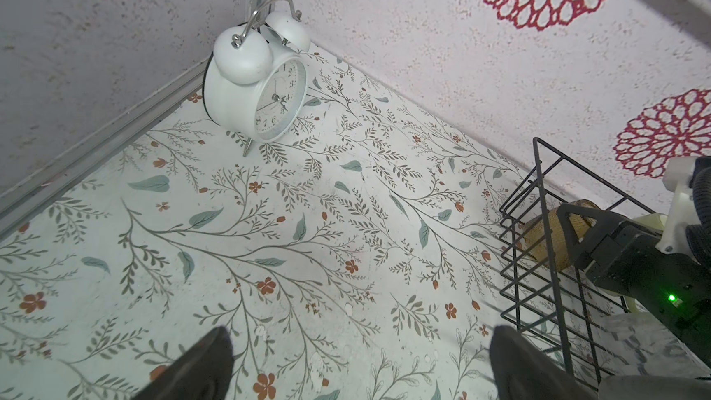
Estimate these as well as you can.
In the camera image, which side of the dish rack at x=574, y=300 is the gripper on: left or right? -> left
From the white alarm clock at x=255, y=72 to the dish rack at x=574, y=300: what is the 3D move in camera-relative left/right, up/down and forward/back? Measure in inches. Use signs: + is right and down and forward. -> (+15.3, +9.7, +5.6)
